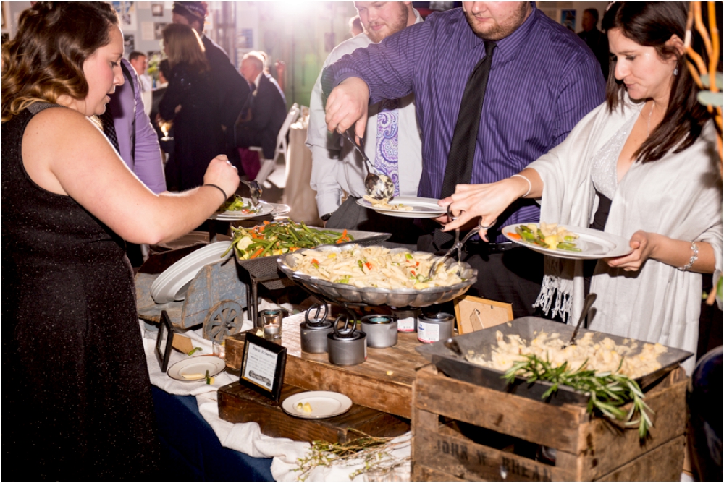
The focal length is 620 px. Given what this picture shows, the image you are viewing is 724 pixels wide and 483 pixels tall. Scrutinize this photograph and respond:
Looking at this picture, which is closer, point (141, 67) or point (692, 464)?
point (692, 464)

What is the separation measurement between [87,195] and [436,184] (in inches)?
52.1

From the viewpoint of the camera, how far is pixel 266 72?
6.65 metres

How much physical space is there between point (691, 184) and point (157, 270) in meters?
1.98

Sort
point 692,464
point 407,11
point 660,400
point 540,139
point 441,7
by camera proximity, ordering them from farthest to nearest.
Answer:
point 441,7 > point 407,11 > point 540,139 > point 692,464 > point 660,400

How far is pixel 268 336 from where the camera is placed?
181cm

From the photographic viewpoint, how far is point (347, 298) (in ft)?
5.29

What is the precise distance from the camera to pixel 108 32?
158cm

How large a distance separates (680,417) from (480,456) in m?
0.41

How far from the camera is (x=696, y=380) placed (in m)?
1.01

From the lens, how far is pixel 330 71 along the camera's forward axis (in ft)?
8.34

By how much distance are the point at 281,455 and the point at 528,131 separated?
52.7 inches

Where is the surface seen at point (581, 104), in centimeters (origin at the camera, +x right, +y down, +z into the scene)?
(74, -46, 209)

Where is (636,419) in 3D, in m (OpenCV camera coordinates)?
(0.50, 0.32, 1.12)

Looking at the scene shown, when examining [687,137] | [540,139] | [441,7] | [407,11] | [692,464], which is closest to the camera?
[692,464]

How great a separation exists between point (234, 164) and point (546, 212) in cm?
348

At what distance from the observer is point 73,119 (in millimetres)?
1450

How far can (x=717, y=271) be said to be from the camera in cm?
163

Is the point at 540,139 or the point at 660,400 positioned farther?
the point at 540,139

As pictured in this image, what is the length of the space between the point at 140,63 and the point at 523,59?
5.90 metres

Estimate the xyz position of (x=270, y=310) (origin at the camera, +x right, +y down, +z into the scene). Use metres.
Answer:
(-0.28, 0.21, 1.91)

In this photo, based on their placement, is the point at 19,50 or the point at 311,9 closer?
the point at 19,50

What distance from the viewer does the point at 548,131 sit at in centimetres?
214
